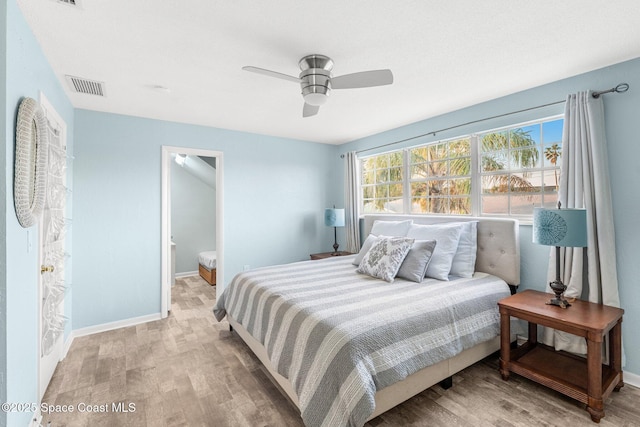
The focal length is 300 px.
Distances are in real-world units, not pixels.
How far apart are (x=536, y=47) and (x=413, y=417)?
2.58 meters

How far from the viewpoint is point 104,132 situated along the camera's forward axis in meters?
3.32

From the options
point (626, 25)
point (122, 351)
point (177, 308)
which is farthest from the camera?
point (177, 308)

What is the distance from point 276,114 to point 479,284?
8.93 ft

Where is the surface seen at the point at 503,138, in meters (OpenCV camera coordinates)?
(1.88, -0.77, 3.05)

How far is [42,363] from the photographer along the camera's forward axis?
81.7 inches

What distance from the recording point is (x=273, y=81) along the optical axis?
254 cm

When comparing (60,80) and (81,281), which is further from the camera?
(81,281)

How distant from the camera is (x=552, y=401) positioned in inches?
80.0

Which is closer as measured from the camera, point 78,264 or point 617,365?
point 617,365

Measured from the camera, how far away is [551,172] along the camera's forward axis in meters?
2.71

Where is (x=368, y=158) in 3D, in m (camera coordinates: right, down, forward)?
(0.76, -0.86, 4.68)

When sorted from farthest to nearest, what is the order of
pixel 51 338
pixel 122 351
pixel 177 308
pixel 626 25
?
1. pixel 177 308
2. pixel 122 351
3. pixel 51 338
4. pixel 626 25

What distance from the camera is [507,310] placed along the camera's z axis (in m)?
2.24

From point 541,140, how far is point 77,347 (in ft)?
15.9

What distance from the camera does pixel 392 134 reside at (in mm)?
4145

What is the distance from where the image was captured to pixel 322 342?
169 cm

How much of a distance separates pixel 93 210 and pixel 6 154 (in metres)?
2.04

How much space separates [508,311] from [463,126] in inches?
78.5

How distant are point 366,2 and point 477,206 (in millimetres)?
2437

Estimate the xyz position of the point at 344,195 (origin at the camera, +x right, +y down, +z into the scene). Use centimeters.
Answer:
(40, -30, 489)

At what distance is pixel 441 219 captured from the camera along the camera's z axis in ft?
11.0

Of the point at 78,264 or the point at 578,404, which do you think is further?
the point at 78,264
